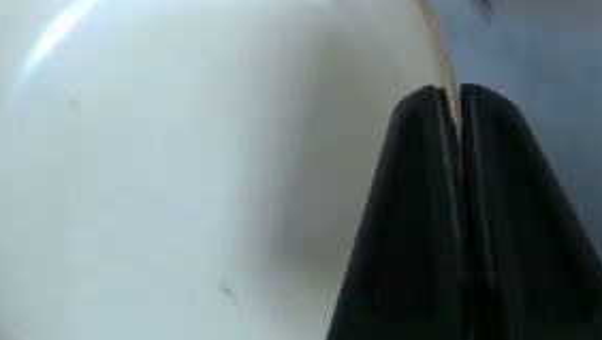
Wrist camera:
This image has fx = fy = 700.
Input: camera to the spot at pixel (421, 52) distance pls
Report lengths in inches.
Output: 4.9 in.
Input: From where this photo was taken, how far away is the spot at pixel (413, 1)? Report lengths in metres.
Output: 0.120 m.
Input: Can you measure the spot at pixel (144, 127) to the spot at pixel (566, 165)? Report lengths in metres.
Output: 0.764 m.
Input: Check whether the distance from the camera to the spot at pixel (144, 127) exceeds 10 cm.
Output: Yes.
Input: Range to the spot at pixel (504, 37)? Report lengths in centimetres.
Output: 89.1 cm.
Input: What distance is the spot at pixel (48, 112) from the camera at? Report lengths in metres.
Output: 0.173 m.
